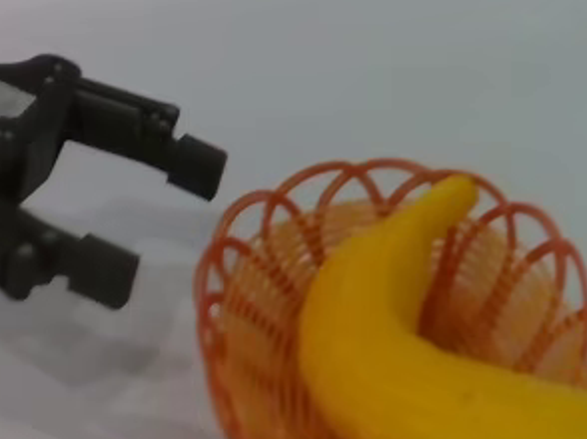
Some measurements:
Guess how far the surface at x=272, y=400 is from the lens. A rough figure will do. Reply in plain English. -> Looking through the camera, the surface at x=272, y=400 is about 374 millimetres away.
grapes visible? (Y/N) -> N
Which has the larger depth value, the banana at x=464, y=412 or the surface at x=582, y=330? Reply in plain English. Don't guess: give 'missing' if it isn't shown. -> Comparing the surface at x=582, y=330 and the banana at x=464, y=412, the more distant object is the surface at x=582, y=330.
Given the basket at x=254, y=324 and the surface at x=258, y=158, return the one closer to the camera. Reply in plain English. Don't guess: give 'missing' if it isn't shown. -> Of the basket at x=254, y=324 and the surface at x=258, y=158, the shallower in depth is the basket at x=254, y=324.
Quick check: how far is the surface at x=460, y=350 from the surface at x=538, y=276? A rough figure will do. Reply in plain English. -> Straight-line distance, the surface at x=460, y=350 to the surface at x=538, y=276: 36 millimetres.
